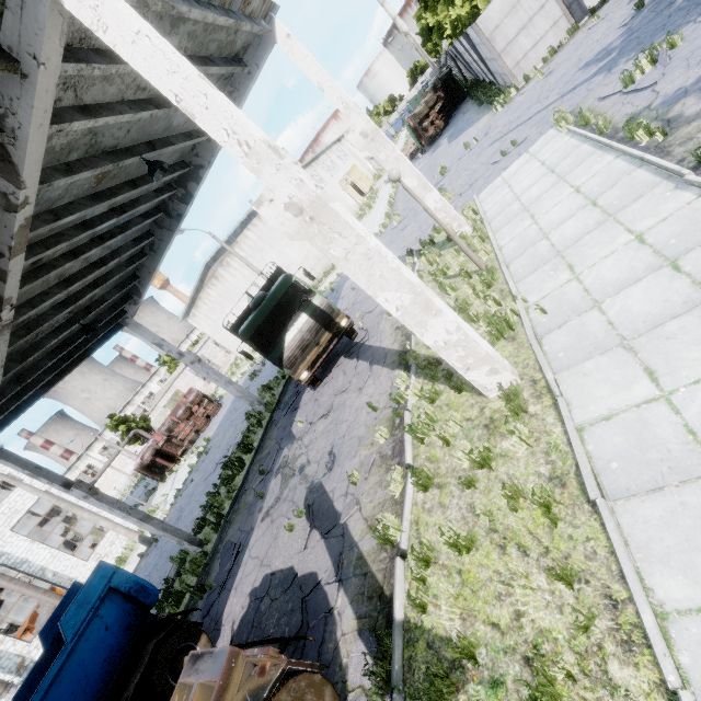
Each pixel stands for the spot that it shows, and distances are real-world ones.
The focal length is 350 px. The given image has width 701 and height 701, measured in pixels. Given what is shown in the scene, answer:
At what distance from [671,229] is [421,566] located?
20.5ft

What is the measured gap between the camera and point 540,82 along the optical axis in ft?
51.4

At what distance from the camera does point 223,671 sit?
4.48 meters

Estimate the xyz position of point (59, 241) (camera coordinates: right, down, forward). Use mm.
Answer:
(-6715, -2517, 8094)

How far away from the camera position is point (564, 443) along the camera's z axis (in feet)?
15.0

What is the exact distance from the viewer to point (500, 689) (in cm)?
353

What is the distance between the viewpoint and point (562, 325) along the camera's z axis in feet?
19.2

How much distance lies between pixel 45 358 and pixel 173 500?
14.5 m

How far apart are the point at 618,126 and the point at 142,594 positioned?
1529cm

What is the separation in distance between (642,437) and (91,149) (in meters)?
10.2

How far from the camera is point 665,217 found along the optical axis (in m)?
5.55

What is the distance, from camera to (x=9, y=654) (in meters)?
20.1

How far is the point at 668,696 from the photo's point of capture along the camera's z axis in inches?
106

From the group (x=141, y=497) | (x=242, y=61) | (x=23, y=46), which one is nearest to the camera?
(x=23, y=46)

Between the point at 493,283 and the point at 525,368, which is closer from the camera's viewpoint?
the point at 525,368

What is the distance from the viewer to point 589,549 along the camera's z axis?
366 centimetres

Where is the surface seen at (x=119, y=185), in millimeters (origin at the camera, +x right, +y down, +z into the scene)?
(-5854, -4185, 8898)

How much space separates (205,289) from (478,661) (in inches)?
1411

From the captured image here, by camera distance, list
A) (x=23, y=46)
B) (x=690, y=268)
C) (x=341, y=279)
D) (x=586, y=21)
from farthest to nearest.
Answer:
(x=341, y=279), (x=586, y=21), (x=690, y=268), (x=23, y=46)

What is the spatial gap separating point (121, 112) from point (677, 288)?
30.9 ft

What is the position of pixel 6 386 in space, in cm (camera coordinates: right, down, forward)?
(-1049, 108, 1067)

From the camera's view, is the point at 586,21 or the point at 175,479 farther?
the point at 175,479

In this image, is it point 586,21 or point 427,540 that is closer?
point 427,540
